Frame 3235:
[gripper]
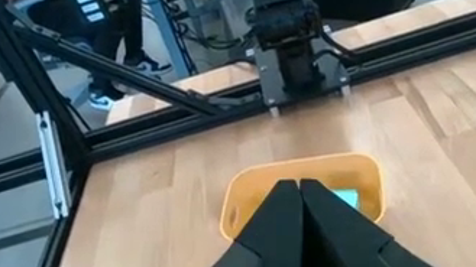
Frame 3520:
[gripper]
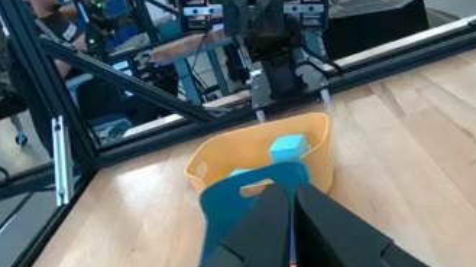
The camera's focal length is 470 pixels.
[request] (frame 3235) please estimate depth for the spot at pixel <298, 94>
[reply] Approx. 66.0 cm
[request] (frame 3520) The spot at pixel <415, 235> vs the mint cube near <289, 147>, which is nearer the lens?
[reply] The spot at pixel <415, 235>
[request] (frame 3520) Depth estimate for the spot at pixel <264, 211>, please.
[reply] Approx. 8.7 cm
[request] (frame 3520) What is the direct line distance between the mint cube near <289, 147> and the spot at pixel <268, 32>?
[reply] Approx. 18.7 cm
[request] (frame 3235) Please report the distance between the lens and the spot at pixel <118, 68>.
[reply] Approx. 64.7 cm
